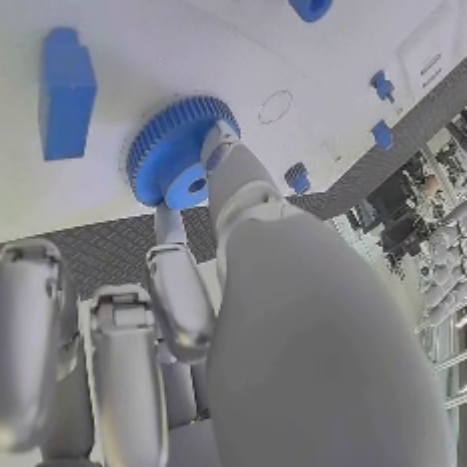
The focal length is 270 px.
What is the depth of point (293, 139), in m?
0.202
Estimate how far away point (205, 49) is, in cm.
9.4
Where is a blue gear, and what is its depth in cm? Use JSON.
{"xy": [163, 161], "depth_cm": 11.5}
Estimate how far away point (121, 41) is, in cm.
7.2
